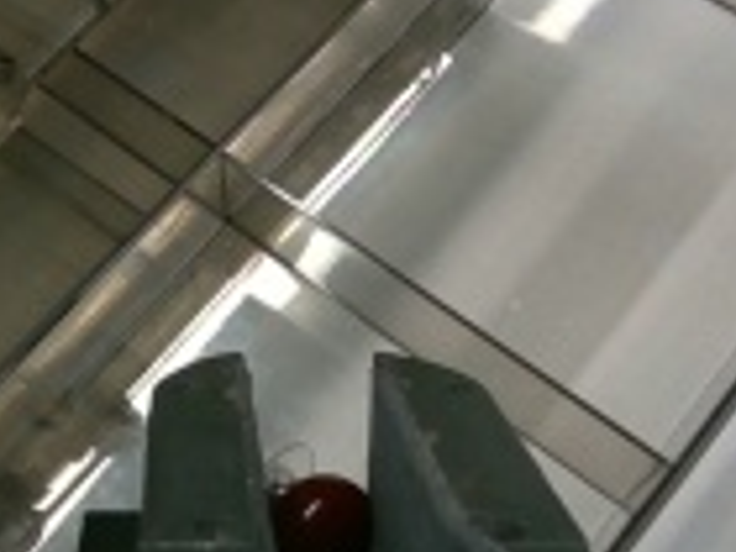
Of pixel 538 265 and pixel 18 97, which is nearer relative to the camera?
pixel 18 97

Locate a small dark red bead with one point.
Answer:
[318, 528]

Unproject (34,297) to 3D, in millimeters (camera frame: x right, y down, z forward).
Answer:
(-58, 4, 193)

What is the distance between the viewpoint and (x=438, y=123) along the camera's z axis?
212 mm

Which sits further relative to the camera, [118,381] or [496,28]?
[496,28]

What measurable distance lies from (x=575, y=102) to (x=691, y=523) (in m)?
0.079

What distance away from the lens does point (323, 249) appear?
0.643 feet

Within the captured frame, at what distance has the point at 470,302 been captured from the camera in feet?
0.637

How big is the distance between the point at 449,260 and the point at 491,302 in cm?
1.0

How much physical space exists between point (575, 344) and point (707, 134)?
48 mm

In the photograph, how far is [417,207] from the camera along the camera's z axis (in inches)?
8.01

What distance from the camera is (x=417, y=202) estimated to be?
0.670ft

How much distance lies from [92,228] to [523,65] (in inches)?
3.32

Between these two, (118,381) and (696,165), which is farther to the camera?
(696,165)

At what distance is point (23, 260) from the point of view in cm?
19.6

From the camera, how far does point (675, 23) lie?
223mm

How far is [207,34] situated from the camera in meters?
0.217

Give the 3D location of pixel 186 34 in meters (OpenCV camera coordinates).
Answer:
(-0.035, -0.045, 0.217)
